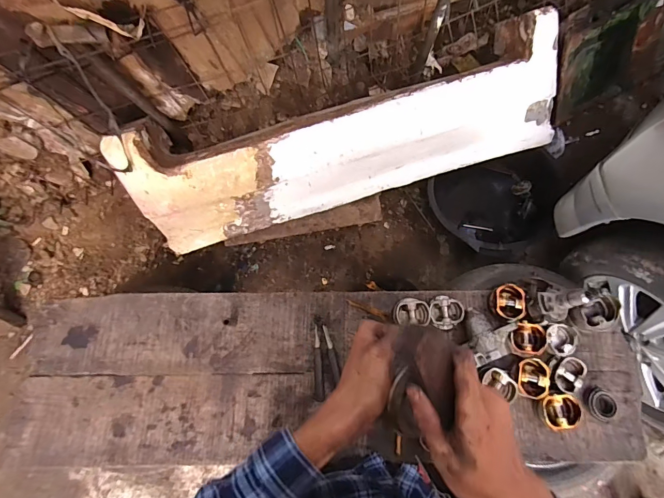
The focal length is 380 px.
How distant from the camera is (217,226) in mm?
1248

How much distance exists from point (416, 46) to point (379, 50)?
0.463 ft

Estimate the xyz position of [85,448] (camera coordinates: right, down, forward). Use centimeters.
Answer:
(-48.1, 38.7, 81.2)

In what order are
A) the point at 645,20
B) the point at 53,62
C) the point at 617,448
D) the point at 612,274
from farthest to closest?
the point at 645,20, the point at 612,274, the point at 53,62, the point at 617,448

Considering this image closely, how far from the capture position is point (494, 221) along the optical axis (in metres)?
1.391

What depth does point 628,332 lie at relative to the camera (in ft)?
3.344

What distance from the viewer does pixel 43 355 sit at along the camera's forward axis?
33.60 inches

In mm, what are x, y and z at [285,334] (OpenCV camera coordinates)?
(-98, 182, 854)

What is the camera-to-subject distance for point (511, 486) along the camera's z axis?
0.301m

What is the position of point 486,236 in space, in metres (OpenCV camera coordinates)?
(0.573, -0.051, 1.378)

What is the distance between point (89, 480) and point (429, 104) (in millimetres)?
1522

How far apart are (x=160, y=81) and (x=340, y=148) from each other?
20.91 inches

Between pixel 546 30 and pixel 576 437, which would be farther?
pixel 546 30

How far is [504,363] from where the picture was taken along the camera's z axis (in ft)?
2.626

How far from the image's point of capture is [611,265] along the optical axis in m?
0.982

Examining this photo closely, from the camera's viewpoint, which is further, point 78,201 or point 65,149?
point 78,201

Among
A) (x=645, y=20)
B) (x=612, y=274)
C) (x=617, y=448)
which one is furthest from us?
(x=645, y=20)

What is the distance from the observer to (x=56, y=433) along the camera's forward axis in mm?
820

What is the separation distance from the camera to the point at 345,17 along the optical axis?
1.131 metres

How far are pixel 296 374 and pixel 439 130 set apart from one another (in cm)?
82.8

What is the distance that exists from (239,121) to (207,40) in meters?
0.403

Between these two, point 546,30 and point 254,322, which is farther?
point 546,30

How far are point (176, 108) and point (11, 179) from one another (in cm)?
57.1
